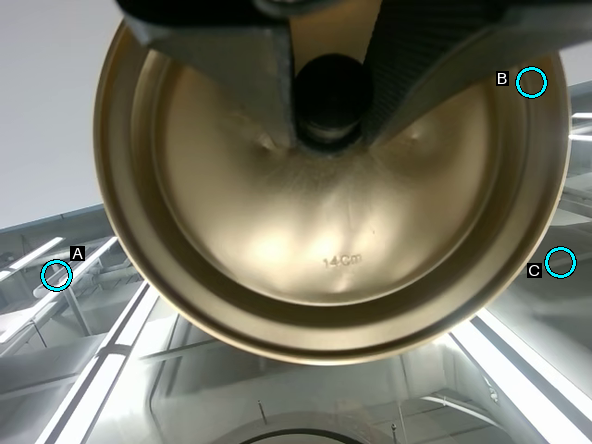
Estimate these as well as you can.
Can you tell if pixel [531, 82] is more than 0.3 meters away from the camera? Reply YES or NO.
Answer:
NO
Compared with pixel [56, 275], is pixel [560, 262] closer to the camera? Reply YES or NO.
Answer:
YES
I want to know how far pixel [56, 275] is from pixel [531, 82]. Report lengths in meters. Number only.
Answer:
4.96
